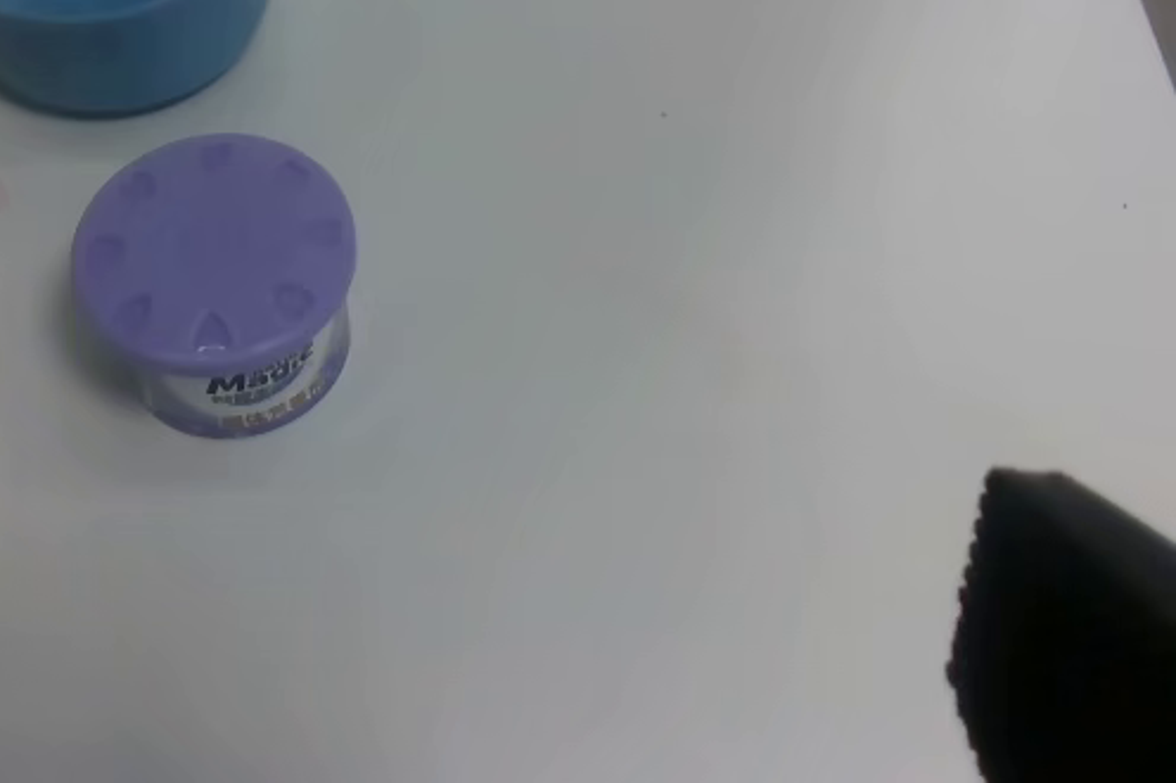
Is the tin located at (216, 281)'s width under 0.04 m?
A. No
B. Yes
A
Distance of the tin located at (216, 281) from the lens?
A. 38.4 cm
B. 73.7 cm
A
